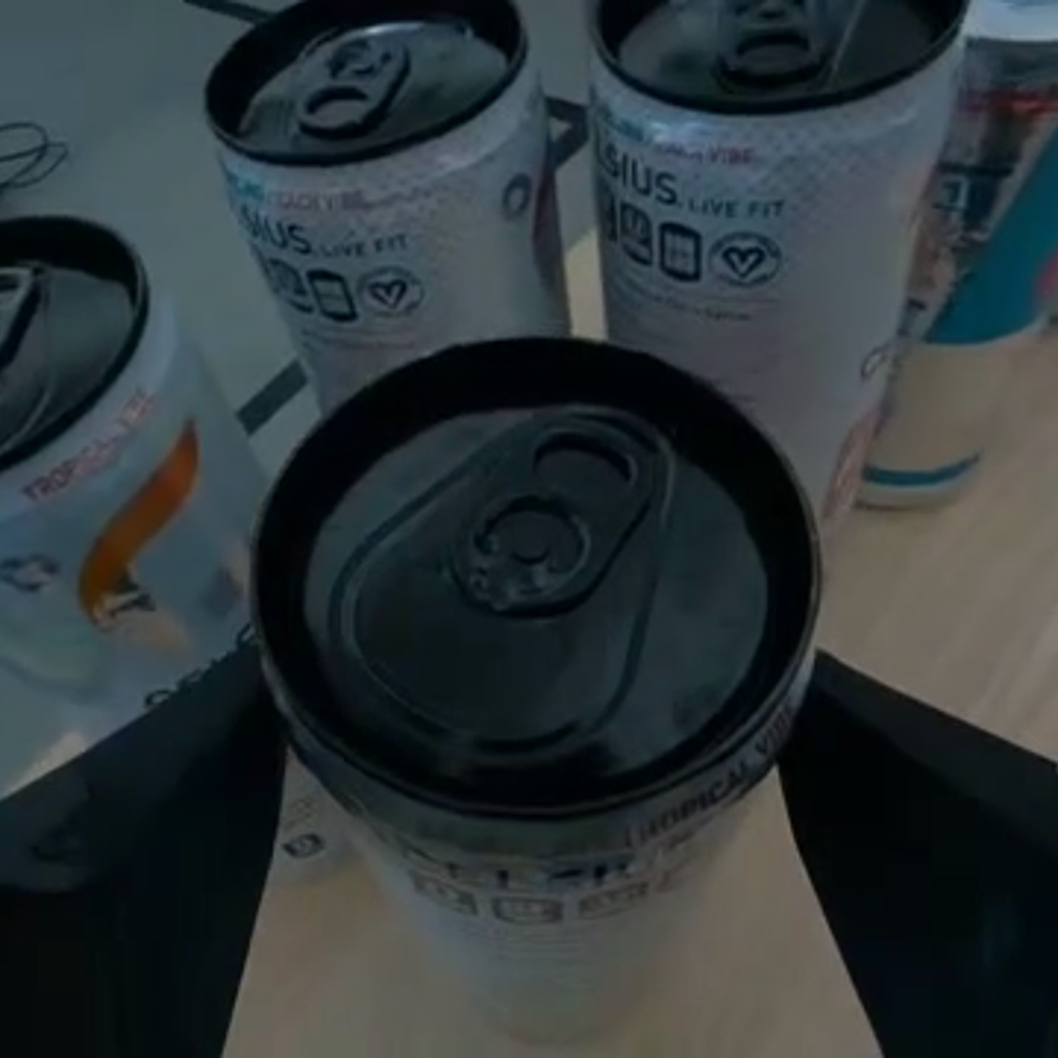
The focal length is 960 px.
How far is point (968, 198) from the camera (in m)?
0.18
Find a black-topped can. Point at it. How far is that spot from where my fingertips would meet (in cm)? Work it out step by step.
Where the fingertips would meet: pixel (555, 705), depth: about 11.0 cm
Black-topped can: pixel (533, 636), depth: about 8.5 cm
Ahead = object depth - fingertip depth = 8.5 - 11.0 = -2.5 cm
Right of the fingertips: about -0.4 cm
Down from the fingertips: about -1.0 cm
Total distance = sqrt(ahead^2 + right^2 + down^2) = sqrt((-2.5)^2 + (-0.4)^2 + (-1.0)^2) = 2.7 cm
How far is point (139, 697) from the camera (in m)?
0.15
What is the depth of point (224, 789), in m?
0.08
